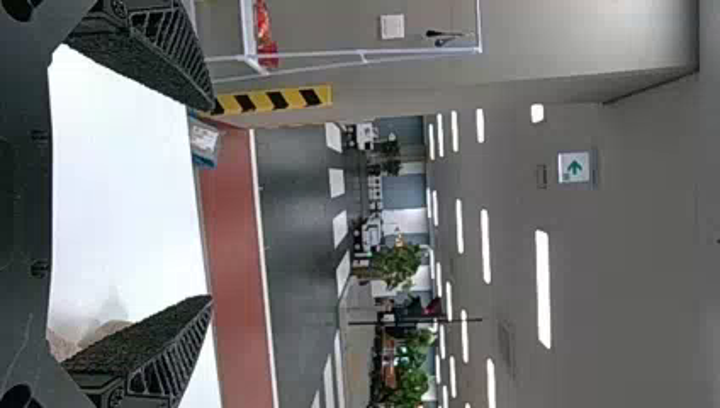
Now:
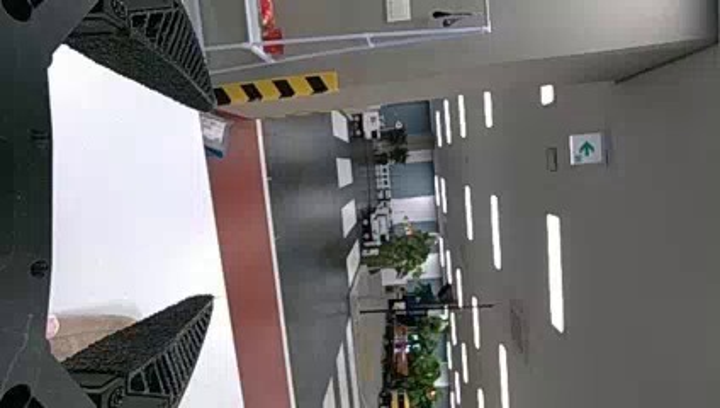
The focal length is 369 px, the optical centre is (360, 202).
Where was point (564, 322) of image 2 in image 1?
[551, 337]
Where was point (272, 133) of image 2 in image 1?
[265, 143]
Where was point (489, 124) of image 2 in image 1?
[481, 140]
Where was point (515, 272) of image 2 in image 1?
[504, 287]
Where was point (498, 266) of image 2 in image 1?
[487, 279]
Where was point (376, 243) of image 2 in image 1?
[366, 255]
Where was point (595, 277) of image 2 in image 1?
[581, 294]
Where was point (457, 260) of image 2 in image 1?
[447, 274]
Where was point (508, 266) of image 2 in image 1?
[498, 280]
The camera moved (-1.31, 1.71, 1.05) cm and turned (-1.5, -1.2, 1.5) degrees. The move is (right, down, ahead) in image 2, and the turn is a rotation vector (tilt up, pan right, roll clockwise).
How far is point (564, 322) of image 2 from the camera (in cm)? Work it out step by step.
Same point in image 1: (551, 337)
Lens distortion: small
Without the rotation = (551, 337) rotated by (1.5, 1.2, -1.5) degrees = (562, 322)
Disparity in x = 562 - 564 = -2 px, too small to triangulate
Estimated depth ~ 386.5 cm
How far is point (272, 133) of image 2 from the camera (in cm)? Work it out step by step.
Same point in image 1: (265, 143)
Lens distortion: small
Without the rotation = (265, 143) rotated by (1.5, 1.2, -1.5) degrees = (271, 136)
Disparity in y = 136 - 133 = 3 px, too small to triangulate
Estimated depth ~ 339.6 cm
